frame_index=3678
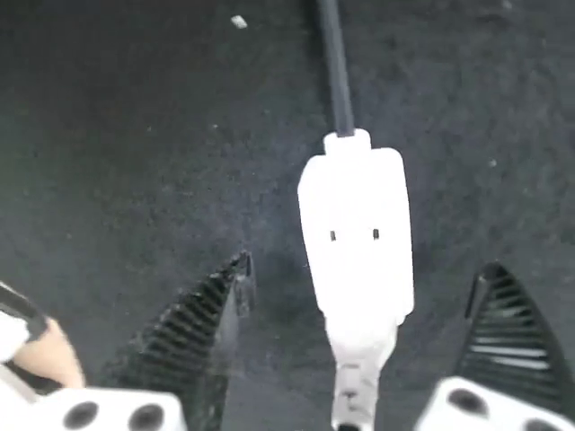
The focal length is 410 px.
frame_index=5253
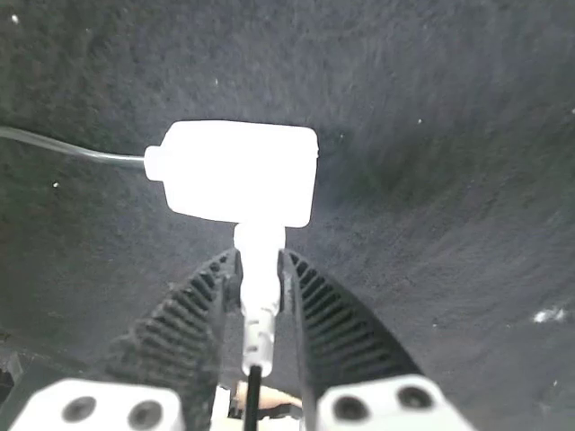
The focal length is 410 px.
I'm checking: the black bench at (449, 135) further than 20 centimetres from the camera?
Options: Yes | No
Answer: No
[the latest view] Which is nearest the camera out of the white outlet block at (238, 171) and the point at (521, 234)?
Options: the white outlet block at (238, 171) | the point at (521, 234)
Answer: the white outlet block at (238, 171)
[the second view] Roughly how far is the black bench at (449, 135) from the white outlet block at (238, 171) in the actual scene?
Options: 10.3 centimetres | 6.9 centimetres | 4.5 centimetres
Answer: 6.9 centimetres
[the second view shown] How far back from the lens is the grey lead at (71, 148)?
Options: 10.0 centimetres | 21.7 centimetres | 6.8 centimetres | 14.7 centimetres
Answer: 14.7 centimetres
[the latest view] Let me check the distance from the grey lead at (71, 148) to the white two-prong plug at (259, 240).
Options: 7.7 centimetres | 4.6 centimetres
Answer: 7.7 centimetres
